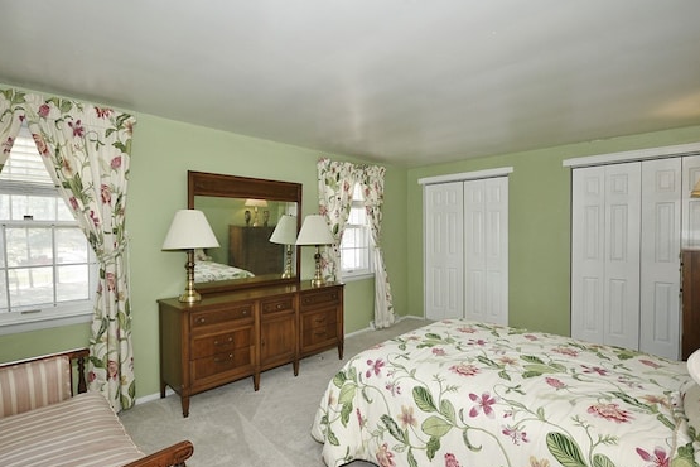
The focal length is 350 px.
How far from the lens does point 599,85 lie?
7.52 feet

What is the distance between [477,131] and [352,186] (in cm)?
164

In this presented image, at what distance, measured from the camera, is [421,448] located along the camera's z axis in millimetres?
1737

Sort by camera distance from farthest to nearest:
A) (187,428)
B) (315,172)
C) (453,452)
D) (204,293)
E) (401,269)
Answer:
(401,269) > (315,172) > (204,293) > (187,428) > (453,452)

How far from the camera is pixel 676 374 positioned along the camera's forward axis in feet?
5.84

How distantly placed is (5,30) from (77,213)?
122cm

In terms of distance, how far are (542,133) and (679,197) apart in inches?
56.2

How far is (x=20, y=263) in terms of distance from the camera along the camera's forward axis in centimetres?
246

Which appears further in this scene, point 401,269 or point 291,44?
point 401,269

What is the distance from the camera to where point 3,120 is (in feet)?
7.47

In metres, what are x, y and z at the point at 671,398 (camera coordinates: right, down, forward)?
(1.39, 0.71, 1.48)

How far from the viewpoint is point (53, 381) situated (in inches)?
75.1

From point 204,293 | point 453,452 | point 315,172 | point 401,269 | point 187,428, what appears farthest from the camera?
point 401,269

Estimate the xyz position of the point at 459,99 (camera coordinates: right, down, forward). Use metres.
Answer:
(0.80, -0.97, 2.55)

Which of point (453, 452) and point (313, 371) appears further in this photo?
point (313, 371)

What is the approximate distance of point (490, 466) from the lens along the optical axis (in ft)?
4.97

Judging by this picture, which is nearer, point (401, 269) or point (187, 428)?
point (187, 428)

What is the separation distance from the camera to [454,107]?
8.96ft

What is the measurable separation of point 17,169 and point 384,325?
4.05 m

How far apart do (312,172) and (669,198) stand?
3.66 m

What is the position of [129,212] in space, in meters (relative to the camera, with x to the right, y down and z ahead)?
(-1.77, -0.16, 2.86)

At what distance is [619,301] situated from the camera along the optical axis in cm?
367

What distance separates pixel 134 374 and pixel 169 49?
2423 mm
